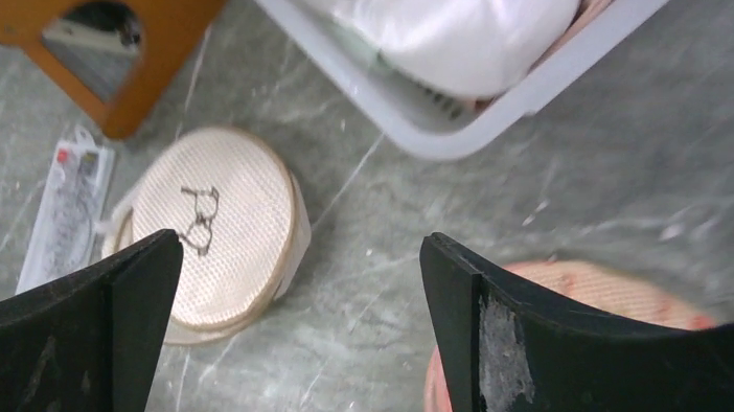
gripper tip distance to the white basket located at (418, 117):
15.9 centimeters
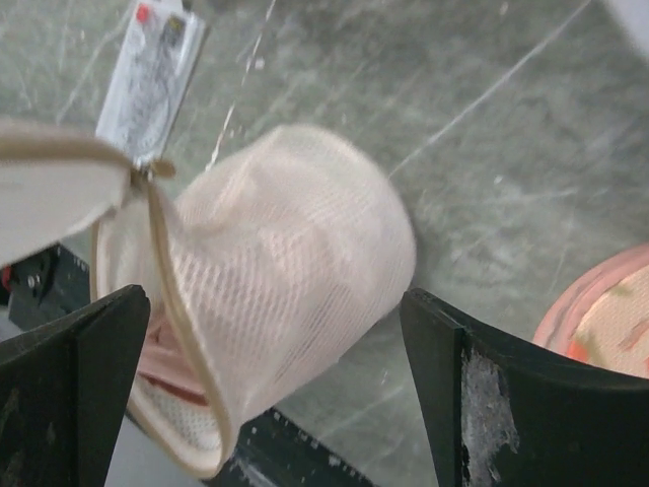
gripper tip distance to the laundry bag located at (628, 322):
22.1 centimeters
